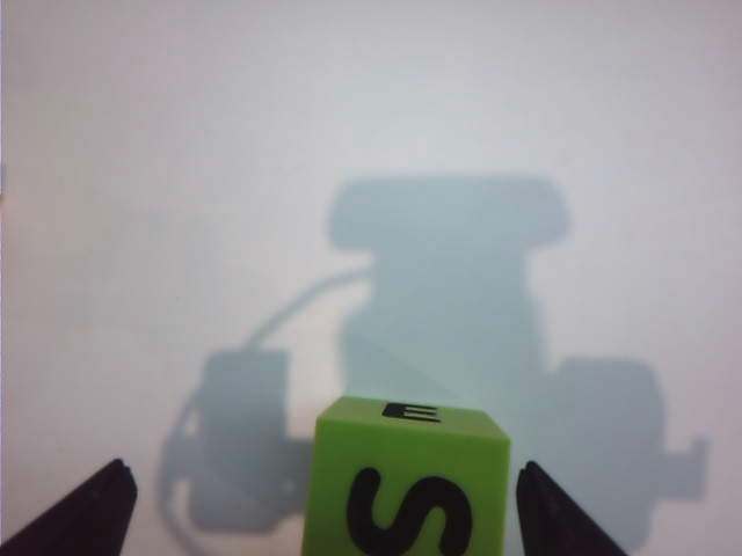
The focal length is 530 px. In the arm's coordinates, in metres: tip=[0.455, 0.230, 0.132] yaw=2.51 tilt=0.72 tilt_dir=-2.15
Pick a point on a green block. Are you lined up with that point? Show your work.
Green block: at (410, 477)
Spot straight below the gripper: (353, 444)
Offset right in the picture ≈ 0.015 m
Offset up in the picture ≈ -0.008 m
Picture right, in the arm's axes = (cos(yaw), sin(yaw)) = (cos(2.51), sin(2.51)) = (-0.807, 0.590)
Picture up, in the arm's axes = (-sin(yaw), cos(yaw)) = (-0.590, -0.807)
Move = offset right · picture right + offset up · picture up = 0.015 · (-0.807, 0.590) + (-0.008) · (-0.590, -0.807) = (-0.007, 0.015) m
Target = tip + move = (0.455, 0.230) + (-0.007, 0.015) = (0.448, 0.245) m
Length of the move = √((-0.007)² + 0.015²) = 0.017 m
Lined up (within 0.02 m)? 0.017 < 0.02, so yes
